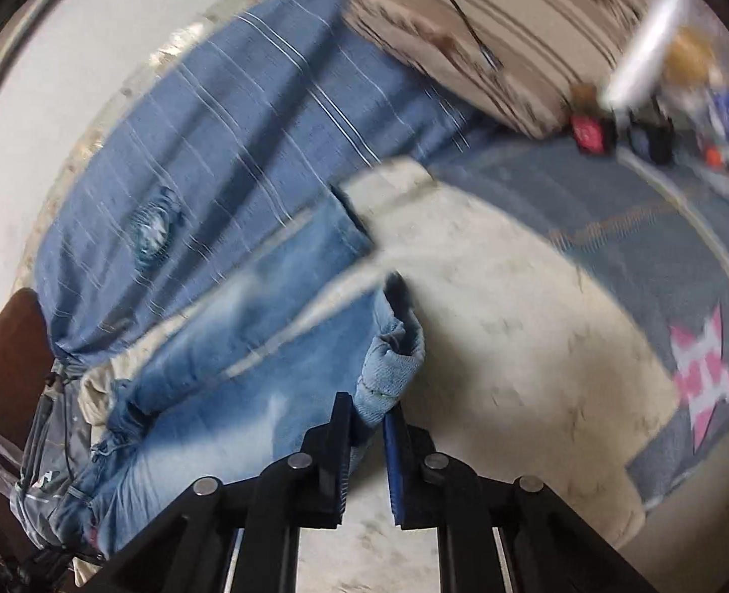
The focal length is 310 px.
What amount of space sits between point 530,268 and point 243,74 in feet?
1.688

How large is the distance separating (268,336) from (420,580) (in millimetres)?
263

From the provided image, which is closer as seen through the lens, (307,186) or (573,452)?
(573,452)

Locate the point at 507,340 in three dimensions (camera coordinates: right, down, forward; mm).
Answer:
(97, 28, 192)

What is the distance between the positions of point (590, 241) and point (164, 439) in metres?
0.502

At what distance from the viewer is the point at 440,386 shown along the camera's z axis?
195 millimetres

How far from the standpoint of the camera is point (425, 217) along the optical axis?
0.312 m

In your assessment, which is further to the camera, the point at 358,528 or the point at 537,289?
the point at 537,289

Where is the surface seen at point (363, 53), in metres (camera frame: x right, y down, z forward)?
(0.000, -0.394, 0.384)

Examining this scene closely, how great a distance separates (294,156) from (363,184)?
13.3 centimetres

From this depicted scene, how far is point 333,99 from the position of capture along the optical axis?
411mm

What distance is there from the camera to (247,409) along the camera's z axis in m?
0.260

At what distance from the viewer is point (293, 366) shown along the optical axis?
0.257 meters

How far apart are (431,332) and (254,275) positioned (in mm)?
256

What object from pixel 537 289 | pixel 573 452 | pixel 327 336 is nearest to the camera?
pixel 573 452

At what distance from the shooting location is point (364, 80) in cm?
39.8

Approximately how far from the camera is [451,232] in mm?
281

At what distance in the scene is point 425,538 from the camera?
0.469 ft

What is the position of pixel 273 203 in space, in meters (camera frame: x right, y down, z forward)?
(-0.142, -0.147, 0.455)

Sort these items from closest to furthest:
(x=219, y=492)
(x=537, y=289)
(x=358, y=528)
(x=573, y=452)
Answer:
(x=219, y=492) < (x=573, y=452) < (x=358, y=528) < (x=537, y=289)

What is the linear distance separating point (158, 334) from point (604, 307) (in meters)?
0.685

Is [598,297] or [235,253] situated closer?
[598,297]

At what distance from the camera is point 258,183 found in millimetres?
456
